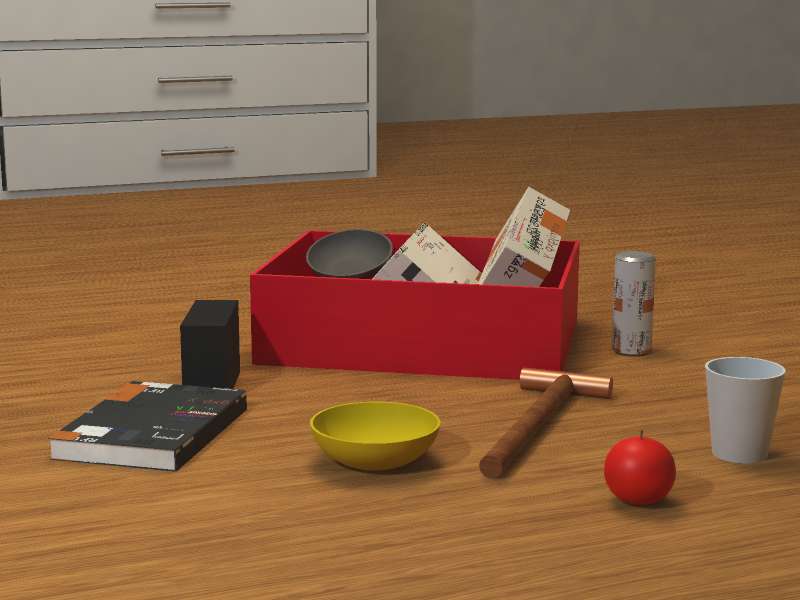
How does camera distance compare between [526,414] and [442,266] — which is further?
[442,266]

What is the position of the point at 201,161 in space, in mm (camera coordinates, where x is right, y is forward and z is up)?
(-440, 3210, 307)

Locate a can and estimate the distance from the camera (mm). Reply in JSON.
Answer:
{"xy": [633, 303], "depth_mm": 1903}

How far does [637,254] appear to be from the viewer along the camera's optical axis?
1915 mm

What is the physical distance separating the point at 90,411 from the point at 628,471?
24.12 inches

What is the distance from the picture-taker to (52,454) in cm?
154.0

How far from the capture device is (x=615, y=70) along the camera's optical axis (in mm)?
4647

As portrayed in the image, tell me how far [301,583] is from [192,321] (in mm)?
551

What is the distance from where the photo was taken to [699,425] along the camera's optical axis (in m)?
1.652

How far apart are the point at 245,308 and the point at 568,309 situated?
52.5 centimetres

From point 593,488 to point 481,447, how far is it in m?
0.161

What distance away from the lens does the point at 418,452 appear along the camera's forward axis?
149.1cm

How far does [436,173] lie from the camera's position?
3438mm

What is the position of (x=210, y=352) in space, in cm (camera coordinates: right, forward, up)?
(-22.4, 171.5, -6.2)

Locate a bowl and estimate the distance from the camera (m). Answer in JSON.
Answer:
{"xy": [350, 254], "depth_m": 2.054}

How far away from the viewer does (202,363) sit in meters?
1.718

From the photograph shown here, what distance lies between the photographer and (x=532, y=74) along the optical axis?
4.542 meters

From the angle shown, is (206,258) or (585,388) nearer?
(585,388)

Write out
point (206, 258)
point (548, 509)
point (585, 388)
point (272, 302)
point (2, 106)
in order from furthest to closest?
point (2, 106)
point (206, 258)
point (272, 302)
point (585, 388)
point (548, 509)
